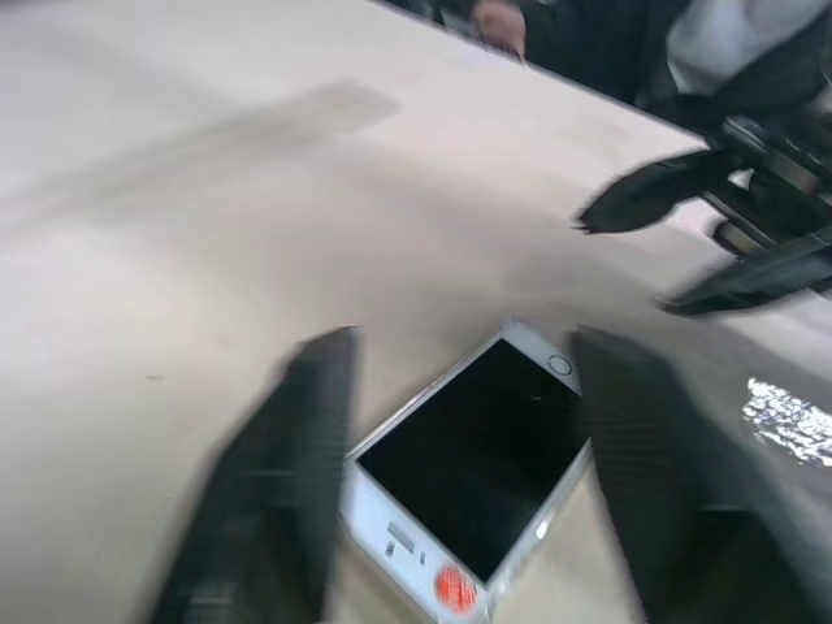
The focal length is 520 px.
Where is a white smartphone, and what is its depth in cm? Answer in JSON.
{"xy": [458, 486], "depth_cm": 16.0}
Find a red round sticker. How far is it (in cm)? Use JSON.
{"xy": [455, 588], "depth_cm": 13.7}
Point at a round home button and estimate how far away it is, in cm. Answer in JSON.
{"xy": [559, 364], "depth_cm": 21.4}
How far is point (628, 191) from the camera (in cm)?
21.2
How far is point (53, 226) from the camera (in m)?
0.202
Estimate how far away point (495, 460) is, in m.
0.171
